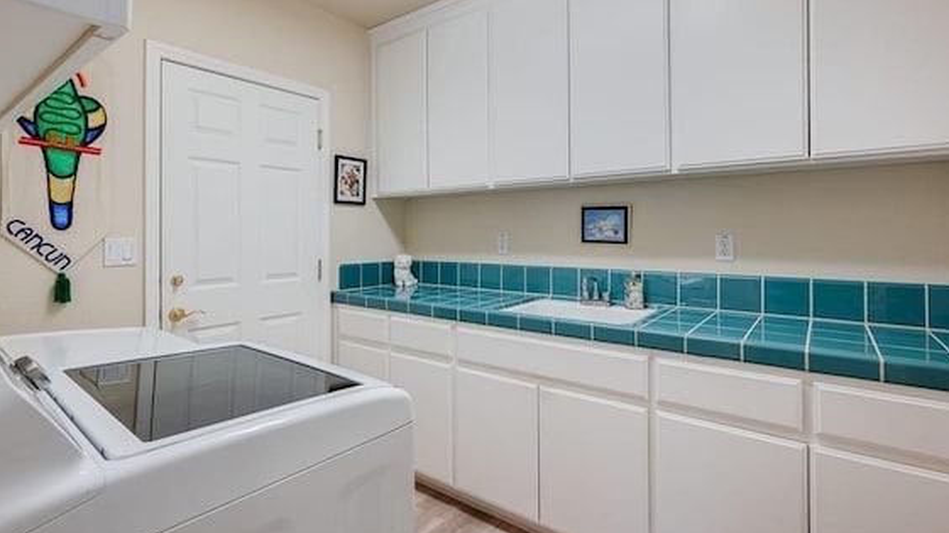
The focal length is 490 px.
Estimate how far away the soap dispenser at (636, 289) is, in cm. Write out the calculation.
Edges: (634, 273), (634, 309)
True size ≈ 16.6 cm
Size in pixels = 309 - 273 = 36 px
Depth = focal length * true size / size in pixels = 490 * 16.6 / 36 = 225.9 cm
